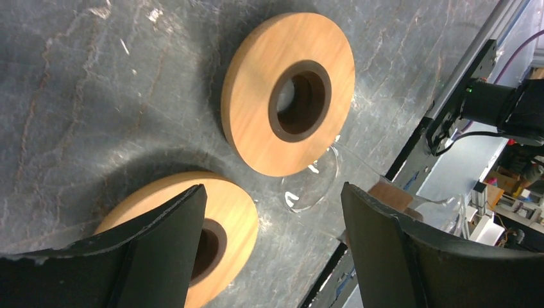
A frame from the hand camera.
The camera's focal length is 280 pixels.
- Camera-to-point at x=392, y=128 range, in millimeters? Answer in a sentence.
- It's about 362mm away.
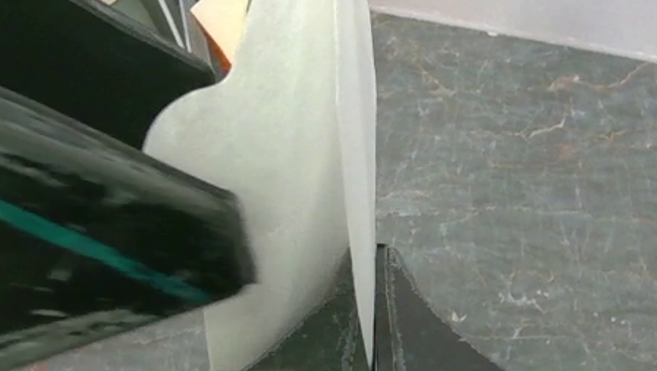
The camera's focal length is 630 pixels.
- Camera-to-point at x=499, y=330 range, in millimeters? Answer in a sentence.
- It's about 497mm away.
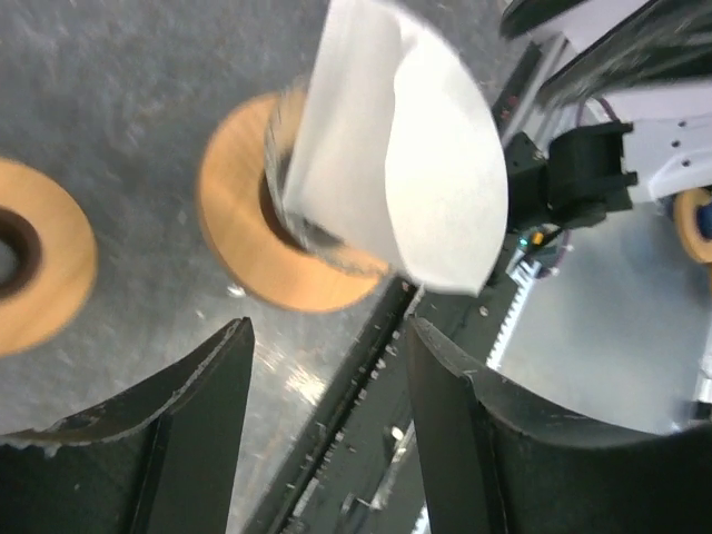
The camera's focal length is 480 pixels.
- Camera-to-point at x=656, y=205 range, in millimeters? Answer in a sentence.
- It's about 762mm away.
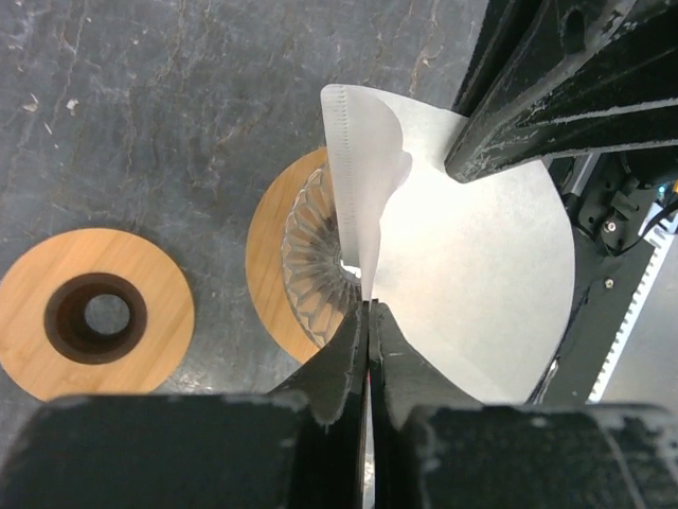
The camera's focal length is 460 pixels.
- Camera-to-point at x=171, y=338 range, in millimeters? Answer in a sentence.
- It's about 323mm away.
